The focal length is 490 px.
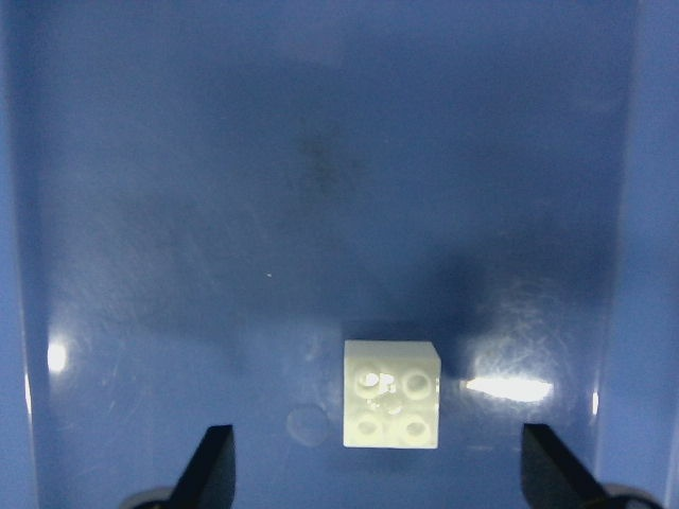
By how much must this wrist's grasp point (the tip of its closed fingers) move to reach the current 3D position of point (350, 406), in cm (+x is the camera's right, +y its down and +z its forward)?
(-0.9, -0.3, 1.7)

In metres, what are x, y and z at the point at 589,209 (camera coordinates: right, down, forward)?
(0.092, -0.018, 0.184)

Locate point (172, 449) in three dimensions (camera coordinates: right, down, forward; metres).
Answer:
(-0.071, 0.080, 0.205)

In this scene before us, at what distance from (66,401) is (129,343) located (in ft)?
0.12

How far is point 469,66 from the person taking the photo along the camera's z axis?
0.18m

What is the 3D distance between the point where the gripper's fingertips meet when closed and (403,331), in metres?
0.04

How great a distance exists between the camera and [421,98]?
0.18m

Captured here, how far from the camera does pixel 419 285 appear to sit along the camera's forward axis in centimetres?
19.0

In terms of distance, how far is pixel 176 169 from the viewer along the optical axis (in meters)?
0.19

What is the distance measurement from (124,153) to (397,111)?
0.343ft

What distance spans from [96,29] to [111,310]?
10.7 cm

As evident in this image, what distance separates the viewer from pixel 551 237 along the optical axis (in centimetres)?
18.6

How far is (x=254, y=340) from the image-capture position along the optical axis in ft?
0.64

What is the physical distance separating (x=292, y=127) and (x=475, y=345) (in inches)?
4.32

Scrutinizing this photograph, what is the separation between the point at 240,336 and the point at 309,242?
0.05 meters

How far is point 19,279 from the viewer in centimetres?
18.6

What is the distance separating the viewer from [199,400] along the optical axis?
0.20m

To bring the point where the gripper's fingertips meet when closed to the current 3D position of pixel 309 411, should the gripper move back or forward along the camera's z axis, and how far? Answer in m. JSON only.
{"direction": "forward", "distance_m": 0.040}

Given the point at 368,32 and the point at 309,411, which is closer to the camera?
the point at 368,32

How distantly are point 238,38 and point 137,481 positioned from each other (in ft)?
0.60

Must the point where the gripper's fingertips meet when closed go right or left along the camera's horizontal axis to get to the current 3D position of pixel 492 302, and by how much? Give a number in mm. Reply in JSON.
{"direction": "right", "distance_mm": 46}

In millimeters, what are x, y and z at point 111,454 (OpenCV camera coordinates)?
(-96, 83, 206)

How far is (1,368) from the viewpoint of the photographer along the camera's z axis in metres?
0.18
